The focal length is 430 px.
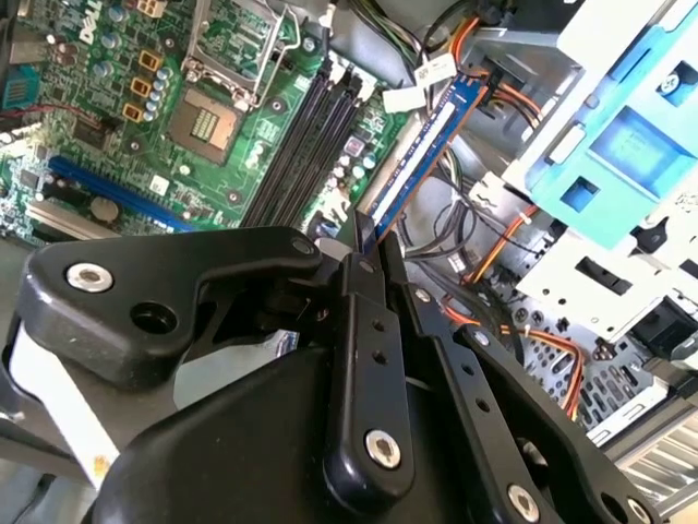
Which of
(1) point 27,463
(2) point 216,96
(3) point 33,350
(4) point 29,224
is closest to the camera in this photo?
(3) point 33,350

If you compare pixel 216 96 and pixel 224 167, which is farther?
pixel 224 167

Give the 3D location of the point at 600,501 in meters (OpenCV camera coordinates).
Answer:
(0.045, 0.043, 0.076)

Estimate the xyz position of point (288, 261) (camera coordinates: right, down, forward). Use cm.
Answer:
(-1.4, 0.0, 10.5)

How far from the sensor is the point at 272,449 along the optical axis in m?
0.062

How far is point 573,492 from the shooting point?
0.079 m

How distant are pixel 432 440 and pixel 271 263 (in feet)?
0.166

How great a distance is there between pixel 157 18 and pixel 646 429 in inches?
14.27

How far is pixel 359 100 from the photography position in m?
0.281

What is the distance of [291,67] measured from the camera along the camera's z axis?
0.277m

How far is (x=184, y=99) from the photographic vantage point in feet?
0.938

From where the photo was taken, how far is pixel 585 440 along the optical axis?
0.091 m

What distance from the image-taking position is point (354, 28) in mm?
275

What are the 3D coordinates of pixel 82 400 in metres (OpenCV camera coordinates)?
(-0.039, 0.020, 0.063)

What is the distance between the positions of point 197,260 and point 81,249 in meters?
0.021

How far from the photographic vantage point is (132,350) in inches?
2.49

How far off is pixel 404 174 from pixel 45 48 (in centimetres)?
26.8

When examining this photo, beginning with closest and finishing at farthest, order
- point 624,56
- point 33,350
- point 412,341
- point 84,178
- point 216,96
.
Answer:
1. point 33,350
2. point 412,341
3. point 624,56
4. point 216,96
5. point 84,178

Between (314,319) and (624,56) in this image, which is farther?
(624,56)

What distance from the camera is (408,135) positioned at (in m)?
0.304

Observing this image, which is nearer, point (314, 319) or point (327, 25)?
point (314, 319)

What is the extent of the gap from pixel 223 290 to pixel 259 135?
23.2cm
